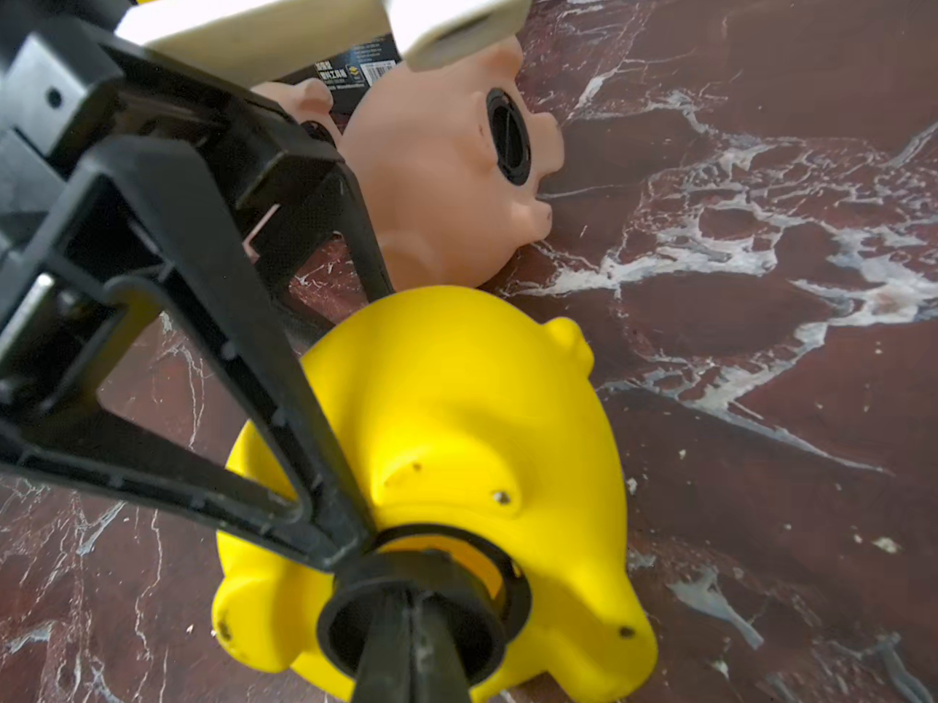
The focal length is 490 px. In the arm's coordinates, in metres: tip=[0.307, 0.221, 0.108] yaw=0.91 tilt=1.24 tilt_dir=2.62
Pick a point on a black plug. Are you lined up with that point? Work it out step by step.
Black plug: at (335, 621)
Spot straight below the gripper: (518, 700)
Error right in the picture ≈ -0.012 m
Error up in the picture ≈ -0.001 m
Picture right, in the arm's axes = (cos(yaw), sin(yaw)) = (cos(0.91), sin(0.91)) = (0.614, 0.790)
Picture up, in the arm's axes = (-sin(yaw), cos(yaw)) = (-0.790, 0.614)
Move = error right × picture right + error up × picture up = -0.012 × (0.614, 0.790) + (-0.001) × (-0.790, 0.614) = (-0.007, -0.010) m
Goal = tip + move = (0.307, 0.221) + (-0.007, -0.010) = (0.300, 0.211) m
Length of the move = √((-0.007)² + (-0.010)²) = 0.012 m
Lined up (within 0.02 m)? 0.012 < 0.02, so yes
